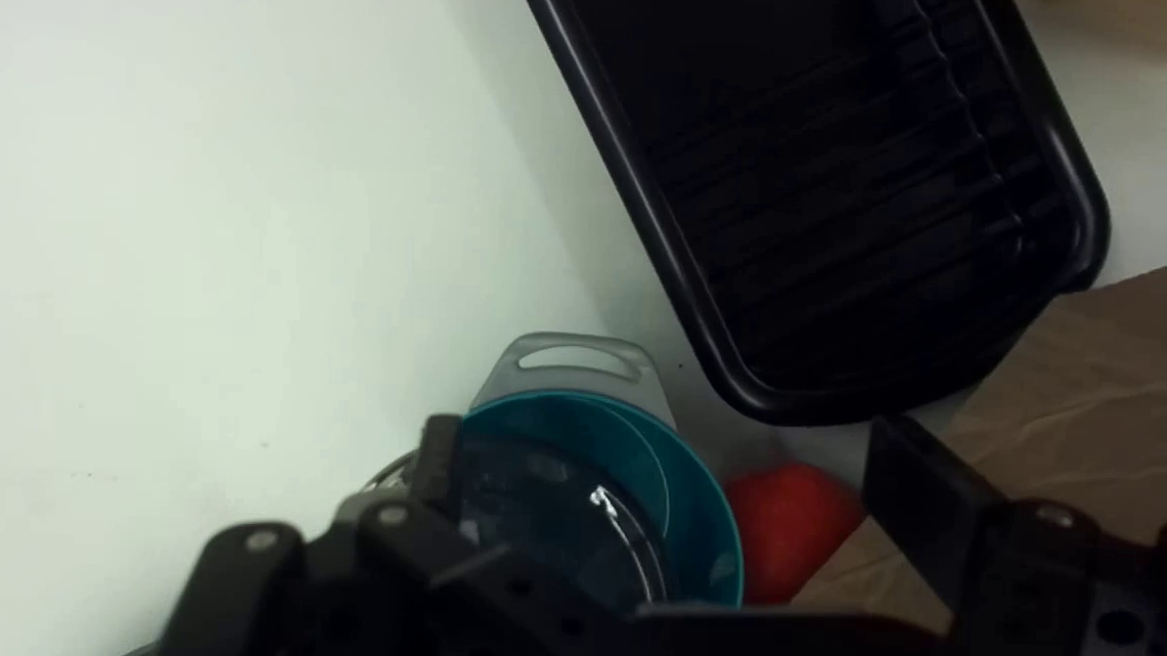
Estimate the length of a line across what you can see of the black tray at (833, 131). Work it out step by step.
True size ≈ 15.1 cm
Opposite edges: (638, 229), (1031, 42)
Size in pixels = √((1031 - 638)² + (229 - 42)²) = 435 px
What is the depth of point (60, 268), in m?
0.322
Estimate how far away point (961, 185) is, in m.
0.292
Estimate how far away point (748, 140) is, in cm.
29.8
